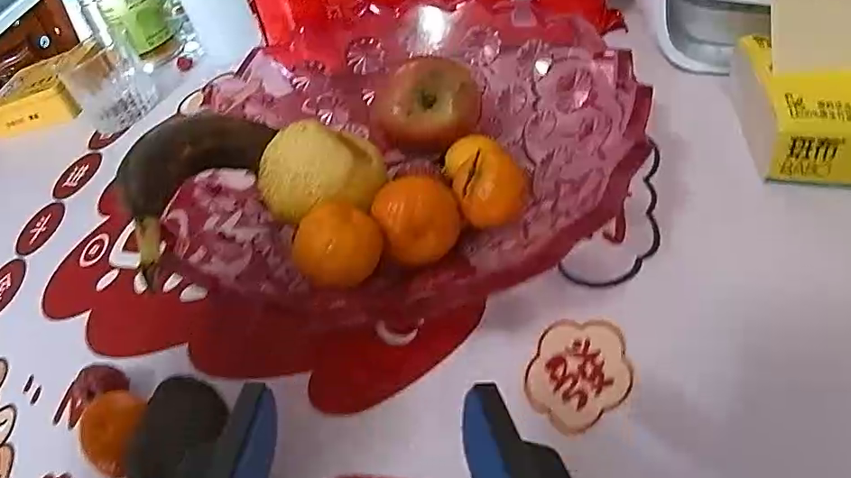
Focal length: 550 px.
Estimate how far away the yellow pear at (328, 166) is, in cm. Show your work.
True size: about 6.6 cm
Endpoints: (257, 181), (381, 155)
Size in pixels = sqrt((381 - 257)^2 + (181 - 155)^2) = 127 px
Distance from the camera = focal length * true size / size in pixels = 550 * 6.6 / 127 = 28.6 cm
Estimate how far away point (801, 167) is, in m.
0.24
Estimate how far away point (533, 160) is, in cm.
30.3
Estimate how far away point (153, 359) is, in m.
0.30
